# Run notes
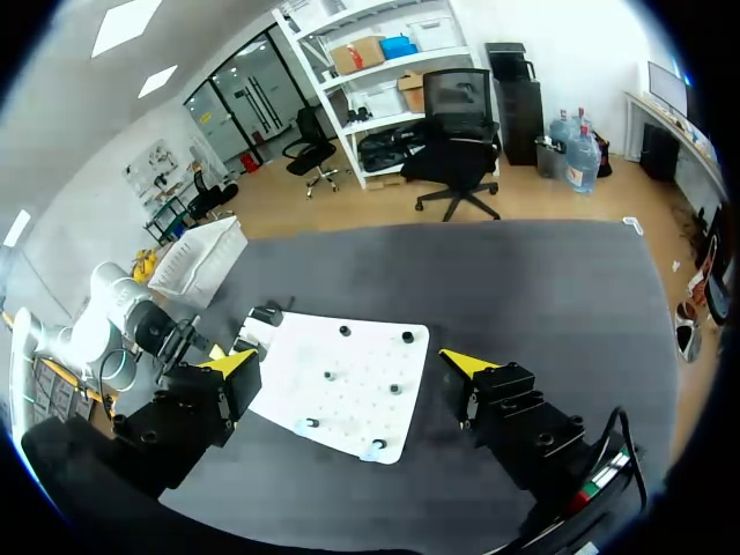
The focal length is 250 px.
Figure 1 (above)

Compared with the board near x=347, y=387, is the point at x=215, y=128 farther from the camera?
Yes.
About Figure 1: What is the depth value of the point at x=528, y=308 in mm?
231 mm.
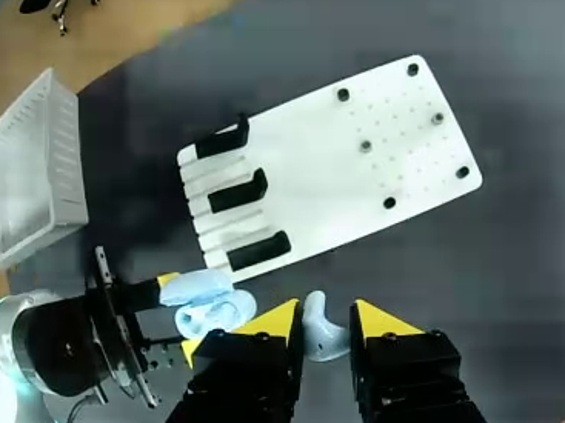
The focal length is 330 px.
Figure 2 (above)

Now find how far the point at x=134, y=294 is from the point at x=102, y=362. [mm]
70 mm.
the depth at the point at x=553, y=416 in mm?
233 mm.
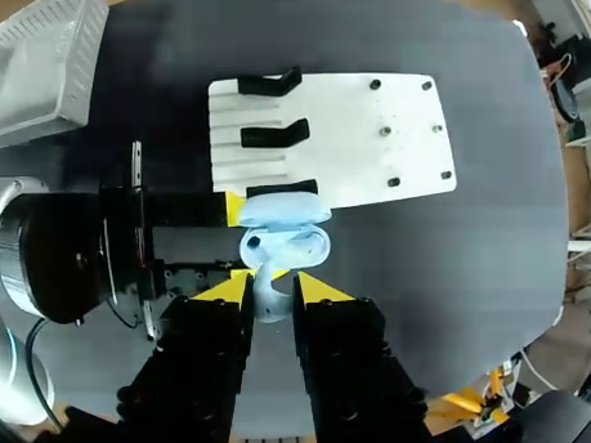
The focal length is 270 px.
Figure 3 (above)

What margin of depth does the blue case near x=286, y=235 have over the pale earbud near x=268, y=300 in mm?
43 mm.
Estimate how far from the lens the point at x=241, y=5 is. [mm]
280 mm.
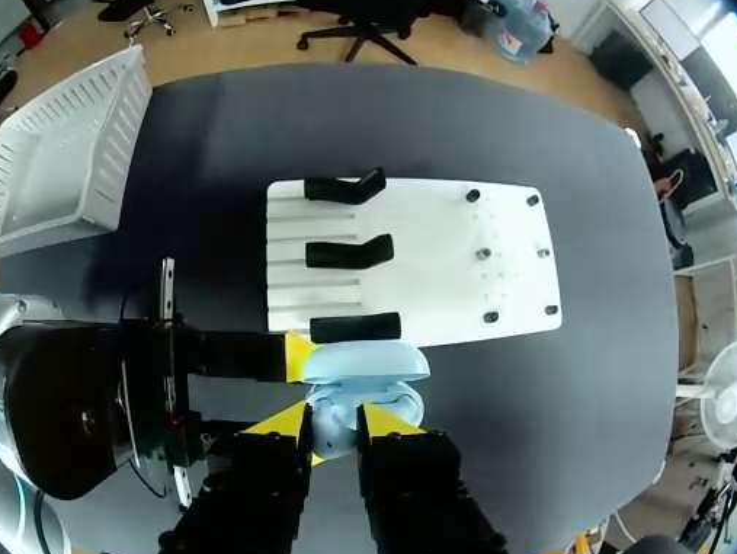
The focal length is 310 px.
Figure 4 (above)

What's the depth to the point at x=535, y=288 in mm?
290 mm.
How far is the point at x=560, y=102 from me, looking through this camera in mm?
372 mm.
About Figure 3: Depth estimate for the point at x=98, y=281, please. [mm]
127 mm.
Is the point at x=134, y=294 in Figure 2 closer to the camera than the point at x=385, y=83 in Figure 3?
Yes.
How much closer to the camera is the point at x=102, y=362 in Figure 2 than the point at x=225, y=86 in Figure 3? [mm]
66 mm.
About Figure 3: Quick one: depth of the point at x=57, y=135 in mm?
256 mm.
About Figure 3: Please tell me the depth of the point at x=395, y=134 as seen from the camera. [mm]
300 mm.
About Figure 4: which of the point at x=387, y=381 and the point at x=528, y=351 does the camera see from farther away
The point at x=528, y=351.
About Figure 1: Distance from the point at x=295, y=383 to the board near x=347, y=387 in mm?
72 mm.
